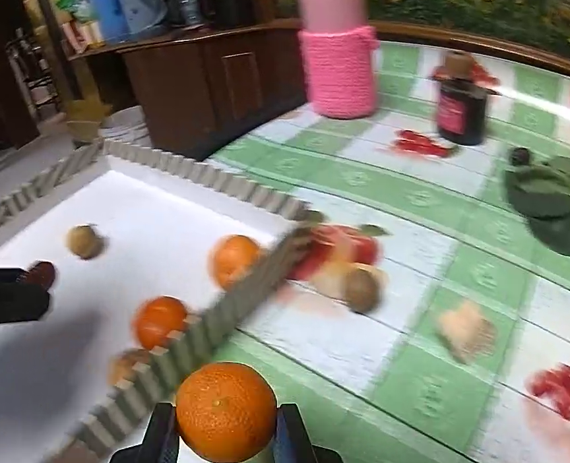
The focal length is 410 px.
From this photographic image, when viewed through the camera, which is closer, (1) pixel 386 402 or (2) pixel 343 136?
(1) pixel 386 402

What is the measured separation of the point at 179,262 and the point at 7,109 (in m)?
3.665

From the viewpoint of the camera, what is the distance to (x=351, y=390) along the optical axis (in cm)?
18.2

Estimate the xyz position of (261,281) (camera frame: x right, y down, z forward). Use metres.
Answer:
(-0.013, 0.027, 0.220)

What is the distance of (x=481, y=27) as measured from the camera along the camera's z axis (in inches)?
38.84

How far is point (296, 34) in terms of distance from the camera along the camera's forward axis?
1262 mm

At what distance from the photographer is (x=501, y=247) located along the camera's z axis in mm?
256

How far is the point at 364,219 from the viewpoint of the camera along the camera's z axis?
0.289 m

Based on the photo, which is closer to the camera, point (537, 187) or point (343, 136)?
point (537, 187)

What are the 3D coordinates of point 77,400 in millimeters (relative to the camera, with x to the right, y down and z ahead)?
(-107, 86, 178)

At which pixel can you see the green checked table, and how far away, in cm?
[442, 279], 23.7 cm

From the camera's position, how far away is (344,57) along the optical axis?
397 millimetres

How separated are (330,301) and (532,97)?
410 mm

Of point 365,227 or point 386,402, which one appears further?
point 365,227

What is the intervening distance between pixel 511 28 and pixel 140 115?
1586 mm

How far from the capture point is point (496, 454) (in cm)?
14.7

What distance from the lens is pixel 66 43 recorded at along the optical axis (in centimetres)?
163.6

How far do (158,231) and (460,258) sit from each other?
8.26 inches
